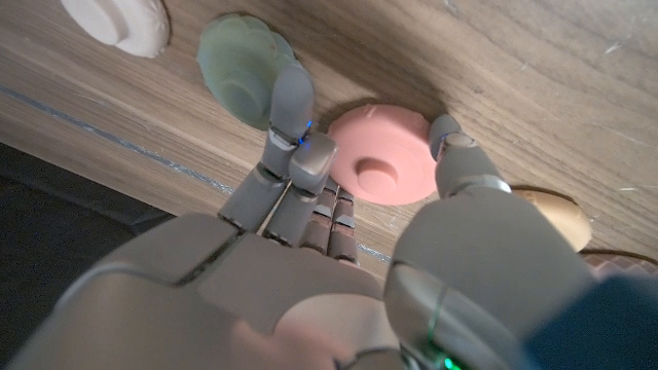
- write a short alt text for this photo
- a grey robot hand reaches for a round pink object on a wood-grain surface.
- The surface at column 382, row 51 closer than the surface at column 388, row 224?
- yes
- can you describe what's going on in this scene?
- a grey robotic hand is reaching over a wood-grain surface, with its fingers and thumb around a round pink piece. other rounded pieces in white, green and tan sit in a row on either side of it. a dark area shows past the edge of the surface at the lower left.
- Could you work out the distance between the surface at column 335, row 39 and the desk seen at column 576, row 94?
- 0.112 metres
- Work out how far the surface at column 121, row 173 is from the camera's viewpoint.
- 0.374 metres
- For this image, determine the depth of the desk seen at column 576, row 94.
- 0.103 metres
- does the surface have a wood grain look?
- yes, it does
